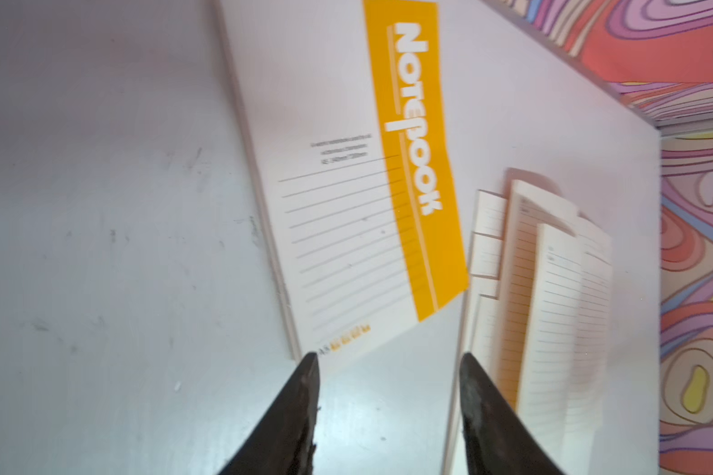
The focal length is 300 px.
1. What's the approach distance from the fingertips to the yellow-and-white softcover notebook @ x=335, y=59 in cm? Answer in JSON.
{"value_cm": 14.9}
